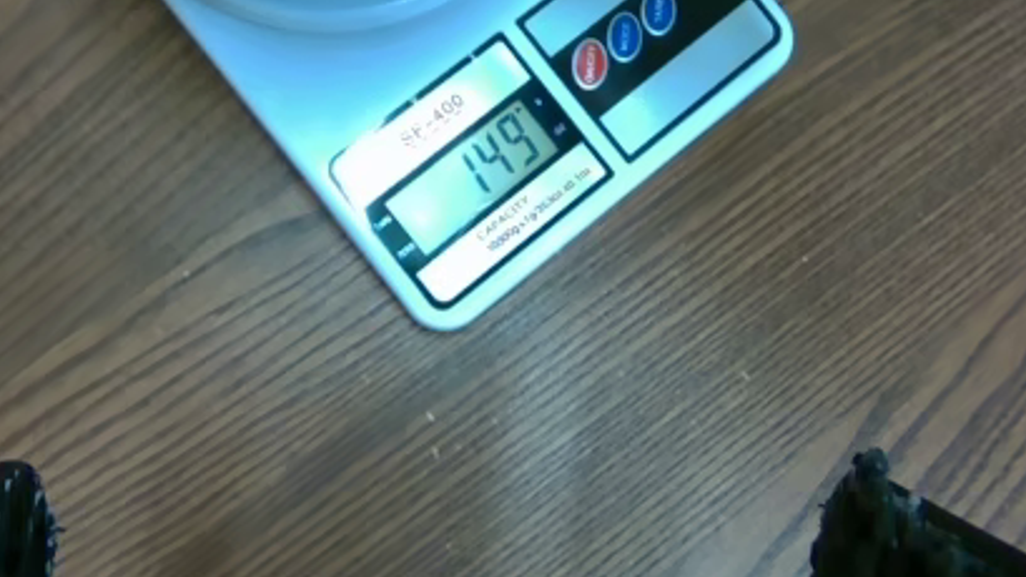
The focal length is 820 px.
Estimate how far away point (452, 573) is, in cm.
23.8
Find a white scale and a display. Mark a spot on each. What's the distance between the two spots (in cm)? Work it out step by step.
White scale: at (477, 99), depth: about 24.7 cm
Display: at (492, 159), depth: about 24.5 cm
Difference in the image plane: about 1.9 cm
Depth difference = 24.7 - 24.5 = 0.2 cm
Straight-line distance = sqrt(difference in the image plane^2 + depth difference^2) = sqrt(1.9^2 + 0.2^2) = 1.9 cm
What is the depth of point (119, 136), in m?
0.26
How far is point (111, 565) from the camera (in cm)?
23.6
